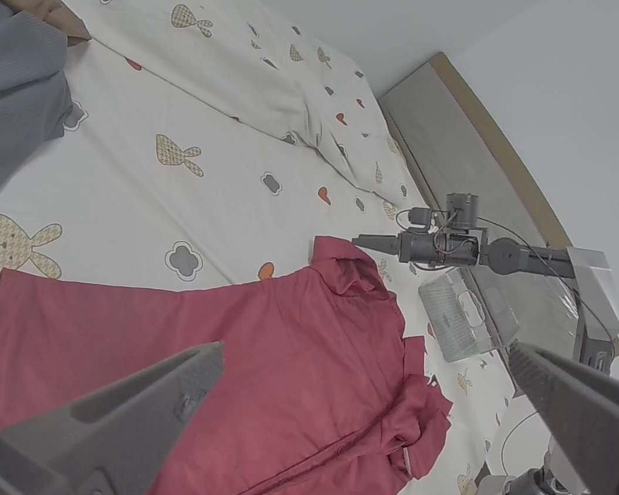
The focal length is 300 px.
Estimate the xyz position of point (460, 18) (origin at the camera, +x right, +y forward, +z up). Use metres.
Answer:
(0.650, 1.009, 1.016)

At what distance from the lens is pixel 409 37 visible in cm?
107.5

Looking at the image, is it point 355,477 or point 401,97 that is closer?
point 355,477

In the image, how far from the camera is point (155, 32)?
415mm

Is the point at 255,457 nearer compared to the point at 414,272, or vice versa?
the point at 255,457

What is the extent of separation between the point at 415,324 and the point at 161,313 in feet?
1.775

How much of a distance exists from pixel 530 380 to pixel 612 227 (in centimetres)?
132.9

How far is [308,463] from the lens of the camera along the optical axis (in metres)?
0.332

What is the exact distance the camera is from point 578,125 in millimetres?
896

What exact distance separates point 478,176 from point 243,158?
3.223 feet

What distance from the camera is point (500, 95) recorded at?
1.117 meters

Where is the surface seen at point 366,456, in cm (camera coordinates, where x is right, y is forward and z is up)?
(6.9, 38.5, -29.6)

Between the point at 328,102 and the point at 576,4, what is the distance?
141.3 cm

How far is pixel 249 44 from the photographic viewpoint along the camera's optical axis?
531mm

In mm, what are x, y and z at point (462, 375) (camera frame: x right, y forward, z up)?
(386, 721, -350)

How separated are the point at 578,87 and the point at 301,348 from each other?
148.4cm

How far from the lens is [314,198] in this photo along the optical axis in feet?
2.045

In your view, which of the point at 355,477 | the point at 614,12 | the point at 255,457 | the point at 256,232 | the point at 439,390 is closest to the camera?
the point at 255,457

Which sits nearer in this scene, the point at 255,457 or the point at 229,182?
the point at 255,457

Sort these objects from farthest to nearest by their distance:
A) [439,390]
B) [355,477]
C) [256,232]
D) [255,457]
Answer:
[439,390]
[256,232]
[355,477]
[255,457]

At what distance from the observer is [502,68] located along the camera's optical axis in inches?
43.34

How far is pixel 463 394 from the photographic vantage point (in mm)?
678

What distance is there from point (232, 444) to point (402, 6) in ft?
4.465
